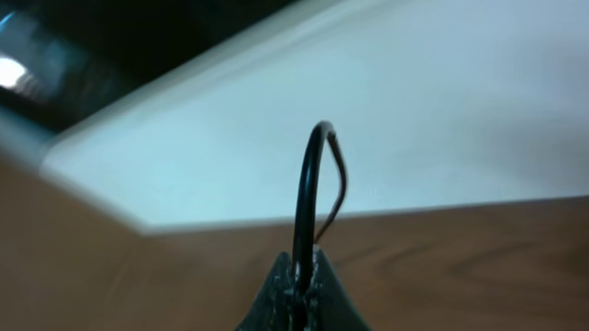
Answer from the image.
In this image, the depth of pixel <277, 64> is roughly 0.386 meters.
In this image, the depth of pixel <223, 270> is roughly 0.743 meters.
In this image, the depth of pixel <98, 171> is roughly 0.719 meters.
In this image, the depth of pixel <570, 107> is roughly 0.337 meters.
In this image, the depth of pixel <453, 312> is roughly 0.442 meters.
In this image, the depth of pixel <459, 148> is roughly 0.414 meters.
